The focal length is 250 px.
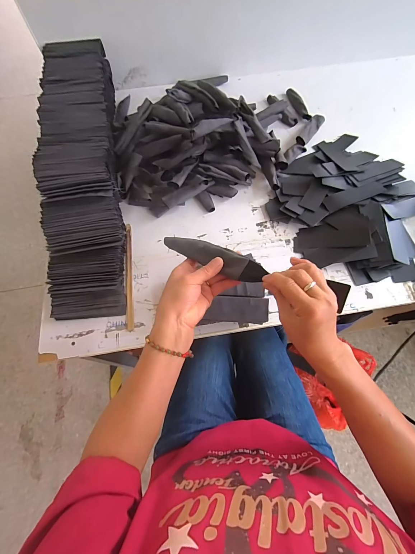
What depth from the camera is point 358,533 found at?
228mm

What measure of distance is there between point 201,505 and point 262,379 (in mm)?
355

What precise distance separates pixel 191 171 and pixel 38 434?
4.337 ft

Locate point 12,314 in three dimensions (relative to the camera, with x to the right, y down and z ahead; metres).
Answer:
(-1.075, 0.205, 1.392)

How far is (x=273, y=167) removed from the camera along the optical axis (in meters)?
0.677

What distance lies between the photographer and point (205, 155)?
26.60 inches

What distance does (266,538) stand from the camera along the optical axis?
219 millimetres

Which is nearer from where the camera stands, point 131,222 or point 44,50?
point 131,222

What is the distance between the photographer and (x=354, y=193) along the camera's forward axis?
637mm

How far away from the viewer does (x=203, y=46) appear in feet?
2.711

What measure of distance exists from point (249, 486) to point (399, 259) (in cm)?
55.3

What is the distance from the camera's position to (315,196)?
25.38 inches

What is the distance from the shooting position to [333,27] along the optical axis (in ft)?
3.128

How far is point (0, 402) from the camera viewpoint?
1217 millimetres

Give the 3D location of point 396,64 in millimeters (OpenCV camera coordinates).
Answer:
(701, -791, 939)

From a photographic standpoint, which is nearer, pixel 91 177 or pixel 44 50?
pixel 91 177

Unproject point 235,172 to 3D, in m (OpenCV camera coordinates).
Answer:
(0.071, -0.264, 0.637)

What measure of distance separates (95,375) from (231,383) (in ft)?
3.010

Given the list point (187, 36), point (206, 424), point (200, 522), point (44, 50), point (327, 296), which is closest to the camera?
point (200, 522)

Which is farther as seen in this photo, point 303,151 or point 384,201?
point 303,151

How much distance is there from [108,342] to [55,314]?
0.134 metres

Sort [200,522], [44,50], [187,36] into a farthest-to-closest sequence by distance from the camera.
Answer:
[187,36] > [44,50] > [200,522]

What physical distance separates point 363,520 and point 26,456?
1405 mm
